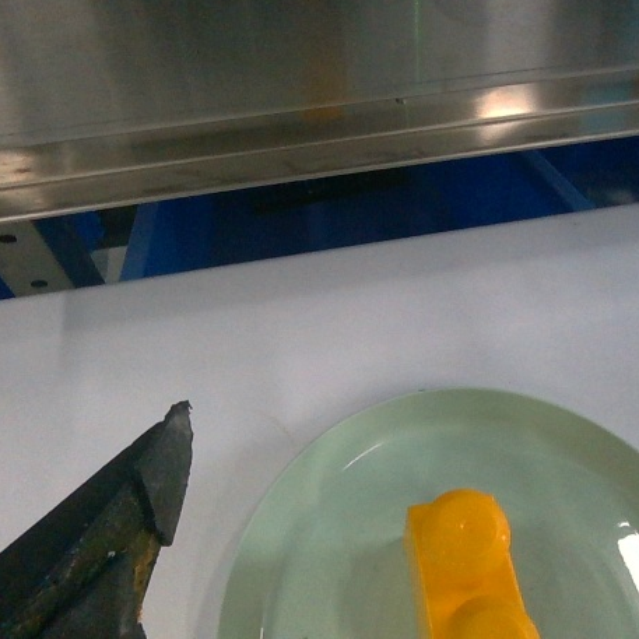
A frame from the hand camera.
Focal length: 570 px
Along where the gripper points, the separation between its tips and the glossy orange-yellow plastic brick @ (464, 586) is 2.2 centimeters.
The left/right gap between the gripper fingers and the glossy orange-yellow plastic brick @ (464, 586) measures 1.9 centimeters right.
